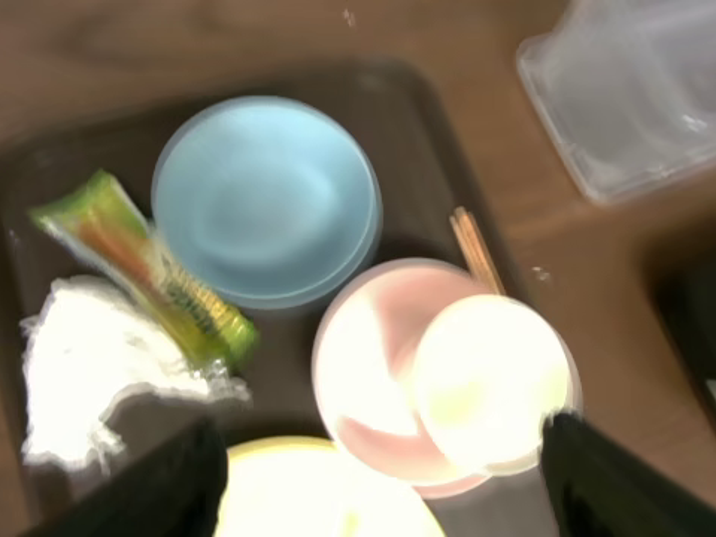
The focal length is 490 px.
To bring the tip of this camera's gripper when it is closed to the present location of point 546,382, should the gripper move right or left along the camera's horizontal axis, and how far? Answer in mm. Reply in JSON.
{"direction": "right", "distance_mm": 85}

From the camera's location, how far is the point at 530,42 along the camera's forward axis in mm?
384

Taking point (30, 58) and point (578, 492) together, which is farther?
point (30, 58)

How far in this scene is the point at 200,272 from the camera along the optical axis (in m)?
0.265

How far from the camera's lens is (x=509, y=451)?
0.669 feet

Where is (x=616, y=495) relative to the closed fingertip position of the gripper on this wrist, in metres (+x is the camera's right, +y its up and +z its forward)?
(0.031, 0.004, -0.034)

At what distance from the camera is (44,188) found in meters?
0.296

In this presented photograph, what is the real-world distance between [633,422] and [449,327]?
18.1 cm

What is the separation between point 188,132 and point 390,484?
224 mm

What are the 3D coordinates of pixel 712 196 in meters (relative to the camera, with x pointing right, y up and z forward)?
(0.282, 0.058, 0.371)

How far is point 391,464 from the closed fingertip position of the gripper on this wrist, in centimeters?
17.1

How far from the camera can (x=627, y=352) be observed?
1.072 ft

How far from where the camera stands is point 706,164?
1.239 ft

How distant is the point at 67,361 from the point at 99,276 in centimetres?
5.5

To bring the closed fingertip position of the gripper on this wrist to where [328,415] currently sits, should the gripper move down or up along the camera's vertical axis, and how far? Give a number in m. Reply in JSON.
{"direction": "down", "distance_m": 0.042}

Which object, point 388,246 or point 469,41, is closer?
point 388,246

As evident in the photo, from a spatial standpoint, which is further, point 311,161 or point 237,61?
point 237,61

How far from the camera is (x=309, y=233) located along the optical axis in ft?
1.017

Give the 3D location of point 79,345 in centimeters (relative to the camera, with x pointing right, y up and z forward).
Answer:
(-14.5, -4.0, 25.6)

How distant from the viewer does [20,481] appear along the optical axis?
0.258 m

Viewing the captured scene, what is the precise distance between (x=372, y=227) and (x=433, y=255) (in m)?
0.066

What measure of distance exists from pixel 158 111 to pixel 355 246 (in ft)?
0.536

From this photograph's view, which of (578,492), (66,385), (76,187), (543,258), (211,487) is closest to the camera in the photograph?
(578,492)

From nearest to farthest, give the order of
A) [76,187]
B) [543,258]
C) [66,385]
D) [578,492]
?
[578,492] → [66,385] → [76,187] → [543,258]

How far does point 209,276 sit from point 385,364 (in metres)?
0.108

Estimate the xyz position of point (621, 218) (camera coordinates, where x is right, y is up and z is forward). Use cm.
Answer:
(19.7, 3.7, 35.4)

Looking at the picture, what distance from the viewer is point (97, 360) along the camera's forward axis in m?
0.255
